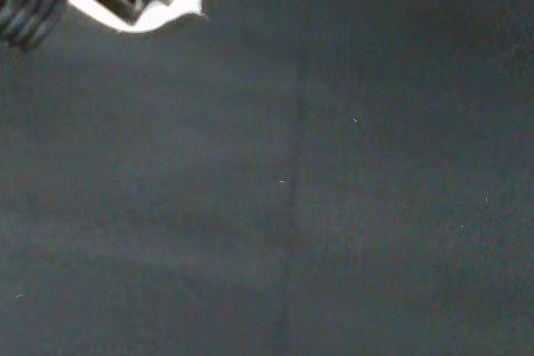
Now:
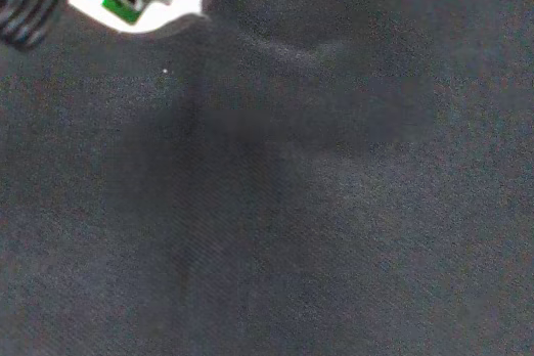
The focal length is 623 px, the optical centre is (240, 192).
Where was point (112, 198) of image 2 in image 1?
[257, 231]
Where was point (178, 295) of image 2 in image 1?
[285, 276]
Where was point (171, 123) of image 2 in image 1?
[283, 200]
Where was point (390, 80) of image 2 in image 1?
[380, 192]
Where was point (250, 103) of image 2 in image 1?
[317, 195]
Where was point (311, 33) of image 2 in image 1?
[346, 165]
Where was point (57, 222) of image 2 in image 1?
[235, 239]
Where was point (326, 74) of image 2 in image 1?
[352, 185]
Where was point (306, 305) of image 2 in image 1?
[337, 287]
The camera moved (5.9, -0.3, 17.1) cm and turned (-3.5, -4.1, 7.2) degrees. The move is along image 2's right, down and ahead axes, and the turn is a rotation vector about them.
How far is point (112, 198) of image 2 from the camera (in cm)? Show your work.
In image 1: (257, 231)
Lens distortion: small
With the camera's turn undone = (257, 231) rotated by (3.5, 4.1, -7.2) degrees = (304, 188)
Shift in x = 304 − 112 = 192 px
Pixels from centre = 304 − 240 = 64 px
Depth = (focal length × move right − pixels from centre × move ahead) ÷ shift = (623 × 5.9 − 64 × 17.1) ÷ 192 = (3675.7 − 1094.4) ÷ 192 = 2581.3 ÷ 192 = 13.4 cm
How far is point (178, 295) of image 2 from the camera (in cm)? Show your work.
In image 1: (285, 276)
Lens distortion: small
With the camera's turn undone = (285, 276) rotated by (3.5, 4.1, -7.2) degrees = (337, 229)
Shift in x = 337 − 178 = 159 px
Pixels from centre = 337 − 240 = 97 px
Depth = (focal length × move right − pixels from centre × move ahead) ÷ shift = (623 × 5.9 − 97 × 17.1) ÷ 159 = (3675.7 − 1658.7) ÷ 159 = 2017 ÷ 159 = 12.7 cm
